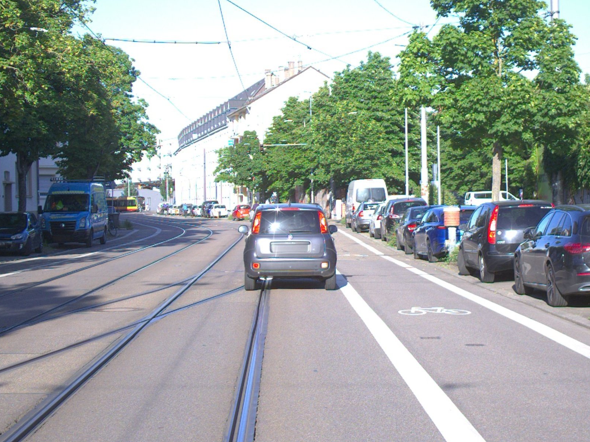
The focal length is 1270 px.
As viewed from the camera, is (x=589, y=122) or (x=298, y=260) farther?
(x=589, y=122)

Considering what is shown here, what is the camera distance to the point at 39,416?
9.27m

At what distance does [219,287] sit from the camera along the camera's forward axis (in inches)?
899

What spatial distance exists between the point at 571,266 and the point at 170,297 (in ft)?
22.5

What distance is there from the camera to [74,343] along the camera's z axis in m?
13.9

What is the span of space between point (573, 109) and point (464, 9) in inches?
149

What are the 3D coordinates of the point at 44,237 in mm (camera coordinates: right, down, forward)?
(-8352, 544, 42259)

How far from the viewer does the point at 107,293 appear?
21975mm

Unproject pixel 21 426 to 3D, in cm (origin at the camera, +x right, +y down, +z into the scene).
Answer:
(-189, 141, 878)

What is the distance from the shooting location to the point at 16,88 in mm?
36694

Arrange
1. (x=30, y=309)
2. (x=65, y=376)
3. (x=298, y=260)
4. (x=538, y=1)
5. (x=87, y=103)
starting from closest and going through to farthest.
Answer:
(x=65, y=376), (x=30, y=309), (x=298, y=260), (x=538, y=1), (x=87, y=103)

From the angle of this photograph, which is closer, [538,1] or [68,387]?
[68,387]

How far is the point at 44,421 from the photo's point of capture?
914 cm

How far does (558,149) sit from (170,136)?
48330 mm

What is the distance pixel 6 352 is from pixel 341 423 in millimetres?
5563

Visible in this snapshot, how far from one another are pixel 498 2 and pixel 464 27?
0.92m

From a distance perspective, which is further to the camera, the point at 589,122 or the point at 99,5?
the point at 99,5

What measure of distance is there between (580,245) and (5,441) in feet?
35.1

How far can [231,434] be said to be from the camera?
8413 millimetres

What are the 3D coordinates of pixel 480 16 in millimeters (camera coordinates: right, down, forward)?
(4247, -4665, 29036)

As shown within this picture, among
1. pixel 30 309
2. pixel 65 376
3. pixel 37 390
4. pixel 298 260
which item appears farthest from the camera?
pixel 298 260

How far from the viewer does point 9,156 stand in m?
55.4

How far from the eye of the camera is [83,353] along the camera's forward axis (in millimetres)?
13081
